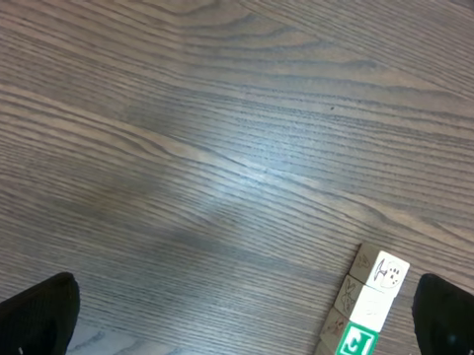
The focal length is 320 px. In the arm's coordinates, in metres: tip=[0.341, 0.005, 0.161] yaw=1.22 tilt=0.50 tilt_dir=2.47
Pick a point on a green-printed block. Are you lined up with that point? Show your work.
Green-printed block: at (361, 339)
Spot straight below the gripper: (204, 223)
Gap right in the image: about 0.123 m
Gap up in the image: about -0.090 m
Image right, in the arm's axes = (cos(yaw), sin(yaw)) = (cos(1.22), sin(1.22)) = (0.344, 0.939)
Image up, in the arm's axes = (-sin(yaw), cos(yaw)) = (-0.939, 0.344)
Move = gap right * image right + gap up * image up = 0.123 * (0.344, 0.939) + (-0.090) * (-0.939, 0.344) = (0.127, 0.085) m
Goal = tip + move = (0.341, 0.005) + (0.127, 0.085) = (0.468, 0.090) m
Distance to move = sqrt(0.127^2 + 0.085^2) = 0.153 m
Lined up (within 0.02 m)? 0.153 >= 0.02, so no
